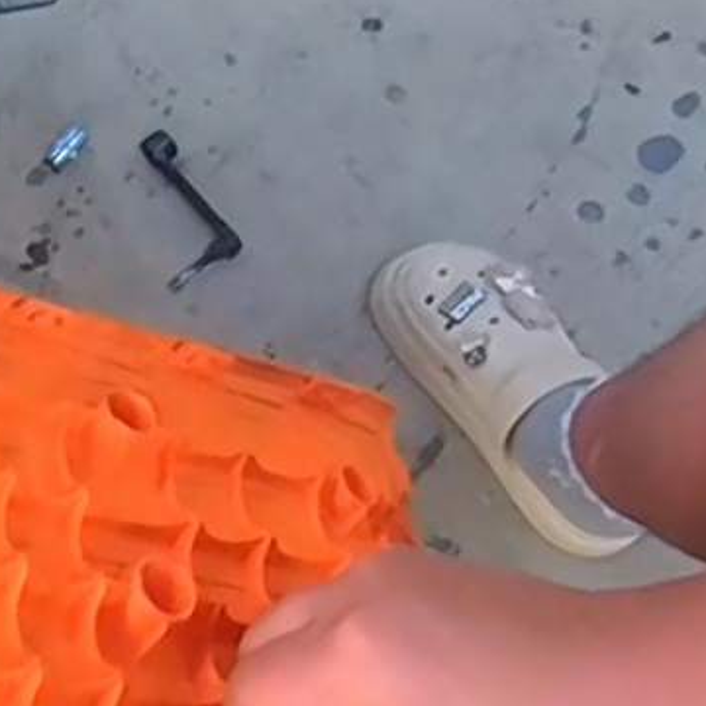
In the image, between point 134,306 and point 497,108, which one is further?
point 497,108

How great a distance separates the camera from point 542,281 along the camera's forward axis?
0.974 metres

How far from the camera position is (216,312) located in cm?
93.5

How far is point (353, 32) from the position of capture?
1.026m

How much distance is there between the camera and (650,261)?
3.306ft

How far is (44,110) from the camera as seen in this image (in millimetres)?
960

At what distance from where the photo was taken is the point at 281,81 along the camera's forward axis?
99.8cm

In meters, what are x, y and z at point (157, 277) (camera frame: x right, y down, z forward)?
(-0.159, -0.062, 0.922)

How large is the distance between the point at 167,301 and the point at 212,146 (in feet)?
0.472

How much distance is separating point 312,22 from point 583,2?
0.244 meters

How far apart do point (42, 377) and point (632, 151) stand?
2.370 ft

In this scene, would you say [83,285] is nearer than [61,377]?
No

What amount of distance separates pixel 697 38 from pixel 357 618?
899 mm

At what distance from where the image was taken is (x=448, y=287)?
900 millimetres

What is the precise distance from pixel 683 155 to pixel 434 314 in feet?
0.991

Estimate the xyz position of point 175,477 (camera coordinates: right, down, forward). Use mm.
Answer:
(-72, 50, 462)

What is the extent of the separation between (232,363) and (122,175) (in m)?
0.468

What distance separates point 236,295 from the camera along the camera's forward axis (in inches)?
36.83

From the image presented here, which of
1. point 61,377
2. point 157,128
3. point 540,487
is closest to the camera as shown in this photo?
point 61,377

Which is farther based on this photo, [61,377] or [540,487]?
[540,487]

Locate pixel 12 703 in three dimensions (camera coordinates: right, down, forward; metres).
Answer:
(-0.102, 0.105, 0.338)

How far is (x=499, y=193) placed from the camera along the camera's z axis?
995 millimetres

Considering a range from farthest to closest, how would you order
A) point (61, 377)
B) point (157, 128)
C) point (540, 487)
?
point (157, 128), point (540, 487), point (61, 377)
